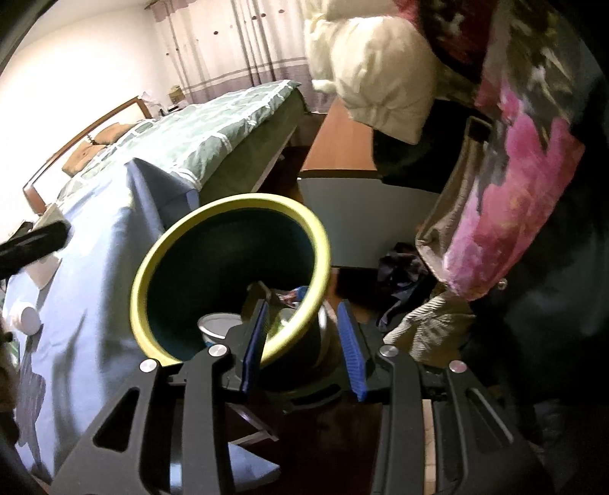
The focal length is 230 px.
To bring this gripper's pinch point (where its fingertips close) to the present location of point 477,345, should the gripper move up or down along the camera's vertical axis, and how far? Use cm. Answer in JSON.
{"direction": "down", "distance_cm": 6.7}

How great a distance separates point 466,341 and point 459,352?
0.019 m

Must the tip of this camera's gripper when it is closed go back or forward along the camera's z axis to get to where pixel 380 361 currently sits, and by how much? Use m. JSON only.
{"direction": "back", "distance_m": 0.057}

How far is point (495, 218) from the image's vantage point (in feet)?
0.339

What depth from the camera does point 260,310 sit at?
0.107 meters

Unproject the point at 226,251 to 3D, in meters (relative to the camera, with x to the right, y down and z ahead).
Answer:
(-0.112, 0.004, 0.335)

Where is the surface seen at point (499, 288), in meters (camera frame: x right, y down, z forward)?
(0.151, 0.030, 0.129)

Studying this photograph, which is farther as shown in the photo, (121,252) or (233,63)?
(233,63)

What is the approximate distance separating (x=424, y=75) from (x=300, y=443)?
2.948 ft

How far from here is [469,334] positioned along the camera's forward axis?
20.6 cm

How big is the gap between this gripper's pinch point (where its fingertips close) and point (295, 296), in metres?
0.205

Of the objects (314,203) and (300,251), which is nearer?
(300,251)

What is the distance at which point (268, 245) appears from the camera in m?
0.323

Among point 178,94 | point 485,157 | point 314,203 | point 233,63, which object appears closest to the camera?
point 485,157

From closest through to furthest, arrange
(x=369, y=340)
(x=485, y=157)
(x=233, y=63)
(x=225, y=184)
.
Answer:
(x=369, y=340)
(x=485, y=157)
(x=225, y=184)
(x=233, y=63)

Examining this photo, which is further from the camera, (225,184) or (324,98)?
(324,98)

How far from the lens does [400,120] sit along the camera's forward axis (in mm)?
186

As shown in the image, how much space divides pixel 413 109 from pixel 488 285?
0.162 meters

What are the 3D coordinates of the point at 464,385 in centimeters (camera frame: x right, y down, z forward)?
(5.2, 4.4, 5.2)

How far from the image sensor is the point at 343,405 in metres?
0.637

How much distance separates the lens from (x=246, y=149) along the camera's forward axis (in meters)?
1.098

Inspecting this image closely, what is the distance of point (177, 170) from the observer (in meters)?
0.722

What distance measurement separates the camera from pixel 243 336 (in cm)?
8.8

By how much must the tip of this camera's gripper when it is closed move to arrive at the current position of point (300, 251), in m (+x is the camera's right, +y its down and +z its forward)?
(-0.002, -0.034, 0.162)

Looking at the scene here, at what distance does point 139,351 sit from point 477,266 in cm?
29.2

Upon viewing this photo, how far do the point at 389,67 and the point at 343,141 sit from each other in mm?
525

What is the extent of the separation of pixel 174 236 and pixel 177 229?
10mm
